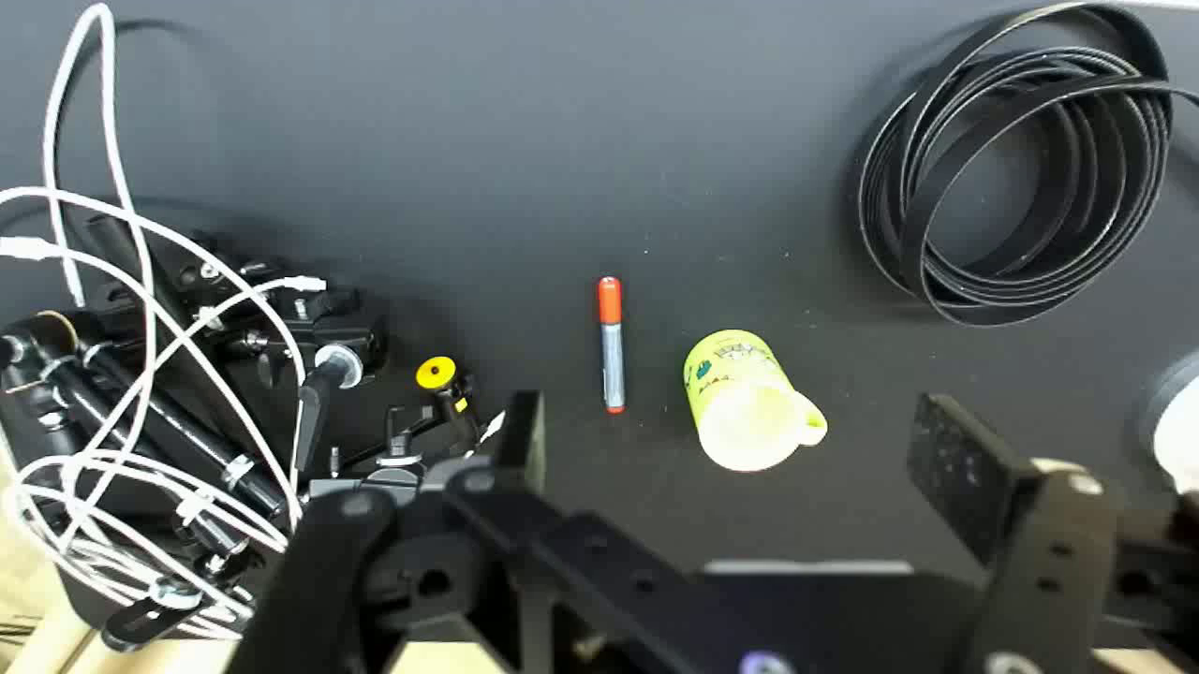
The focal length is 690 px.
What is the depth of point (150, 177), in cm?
53.4
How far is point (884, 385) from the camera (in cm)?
65.3
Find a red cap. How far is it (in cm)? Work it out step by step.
Position in the image: (610, 284)
Opposite edges: (609, 276), (609, 323)
Apparent span = 323 - 276 = 47 px
Actual span: about 4.1 cm
Distance = focal length * actual span / apparent span = 690 * 4.1 / 47 = 60.2 cm
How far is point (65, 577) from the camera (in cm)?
70.9
